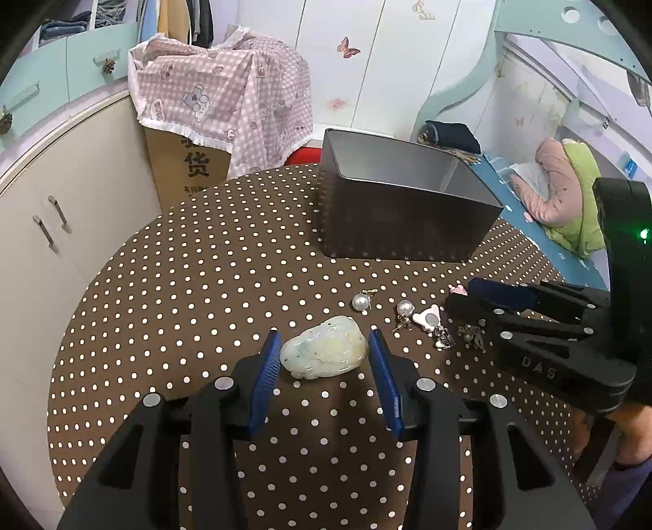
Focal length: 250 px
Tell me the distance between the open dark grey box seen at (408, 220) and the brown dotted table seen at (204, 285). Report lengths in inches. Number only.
5.8
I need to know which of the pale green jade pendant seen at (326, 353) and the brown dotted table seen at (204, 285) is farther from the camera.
brown dotted table
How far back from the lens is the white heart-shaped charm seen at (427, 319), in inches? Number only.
6.3
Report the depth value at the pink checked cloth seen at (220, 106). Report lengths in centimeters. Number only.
55.2
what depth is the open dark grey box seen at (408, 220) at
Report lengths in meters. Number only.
0.168
